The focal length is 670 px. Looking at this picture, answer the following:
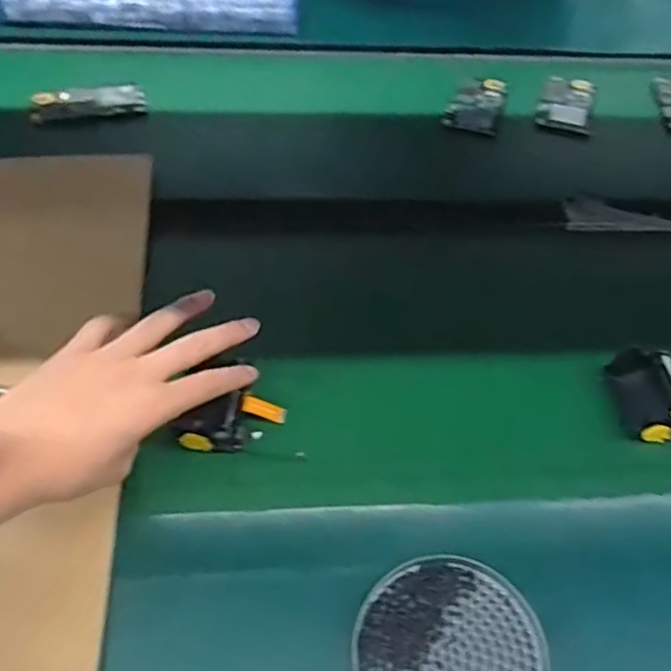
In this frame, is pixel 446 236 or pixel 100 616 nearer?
pixel 100 616

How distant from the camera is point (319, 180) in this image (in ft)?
2.79

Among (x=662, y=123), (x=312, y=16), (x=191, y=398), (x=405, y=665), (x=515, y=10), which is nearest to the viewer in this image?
(x=405, y=665)

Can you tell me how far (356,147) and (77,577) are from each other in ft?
1.94

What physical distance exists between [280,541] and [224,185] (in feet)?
1.61

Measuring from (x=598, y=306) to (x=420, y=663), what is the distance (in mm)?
432

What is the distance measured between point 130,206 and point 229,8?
338 millimetres

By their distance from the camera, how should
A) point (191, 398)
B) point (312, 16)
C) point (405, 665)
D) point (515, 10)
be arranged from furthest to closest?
point (515, 10), point (312, 16), point (191, 398), point (405, 665)

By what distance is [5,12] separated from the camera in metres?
0.87

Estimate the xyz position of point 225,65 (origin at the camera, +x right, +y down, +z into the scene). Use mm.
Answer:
(-154, -380, 945)

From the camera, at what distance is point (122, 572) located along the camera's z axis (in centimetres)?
44.4

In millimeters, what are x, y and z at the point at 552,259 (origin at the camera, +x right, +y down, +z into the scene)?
(234, -82, 713)

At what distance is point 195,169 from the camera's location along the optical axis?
2.628 feet

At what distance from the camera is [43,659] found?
1.345 ft

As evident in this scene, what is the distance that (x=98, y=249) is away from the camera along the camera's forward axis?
2.394 ft

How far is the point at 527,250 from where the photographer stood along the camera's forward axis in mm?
723

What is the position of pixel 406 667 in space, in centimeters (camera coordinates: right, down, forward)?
(4.2, 19.7, 40.4)

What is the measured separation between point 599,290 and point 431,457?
0.28 meters

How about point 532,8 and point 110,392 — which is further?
point 532,8

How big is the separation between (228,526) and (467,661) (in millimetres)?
176

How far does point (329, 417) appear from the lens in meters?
0.59

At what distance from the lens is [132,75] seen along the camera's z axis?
3.080ft

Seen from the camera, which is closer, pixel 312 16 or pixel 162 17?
pixel 162 17
